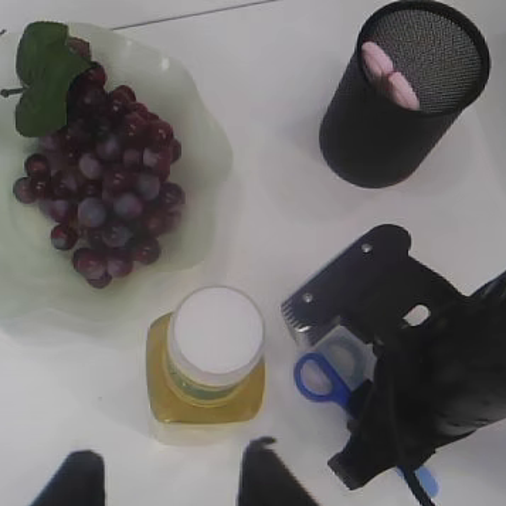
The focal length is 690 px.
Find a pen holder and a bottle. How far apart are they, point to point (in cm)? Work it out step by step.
Pen holder: at (418, 70), depth: about 44.5 cm
Bottle: at (204, 347), depth: about 27.9 cm
Gap in the image plane: about 22.3 cm
Depth gap = 44.5 - 27.9 = 16.6 cm
Distance = sqrt(gap in the image plane^2 + depth gap^2) = sqrt(22.3^2 + 16.6^2) = 27.8 cm
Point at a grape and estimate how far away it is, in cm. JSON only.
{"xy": [24, 194], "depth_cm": 49.2}
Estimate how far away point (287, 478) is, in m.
0.11
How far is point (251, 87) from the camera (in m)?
0.54
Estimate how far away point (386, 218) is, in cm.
51.5
